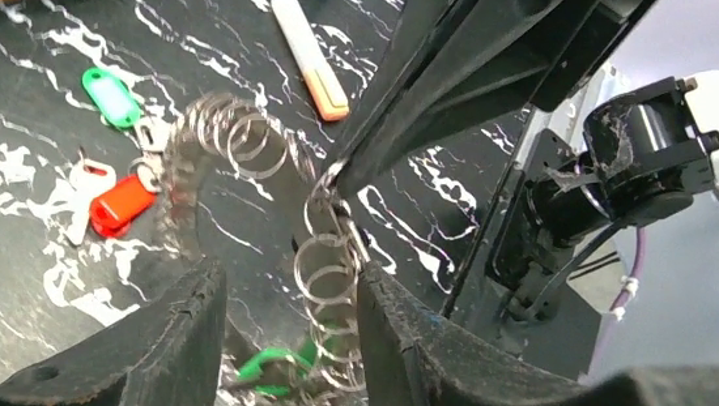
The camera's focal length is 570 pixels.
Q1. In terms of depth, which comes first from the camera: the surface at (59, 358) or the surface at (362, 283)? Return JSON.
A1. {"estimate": "surface at (59, 358)"}

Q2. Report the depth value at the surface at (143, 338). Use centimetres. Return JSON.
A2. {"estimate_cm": 8.7}

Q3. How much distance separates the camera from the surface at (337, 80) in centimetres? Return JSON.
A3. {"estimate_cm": 46.8}

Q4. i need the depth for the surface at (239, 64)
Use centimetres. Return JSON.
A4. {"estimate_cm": 42.1}

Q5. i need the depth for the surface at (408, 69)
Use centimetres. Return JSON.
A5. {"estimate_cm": 16.8}

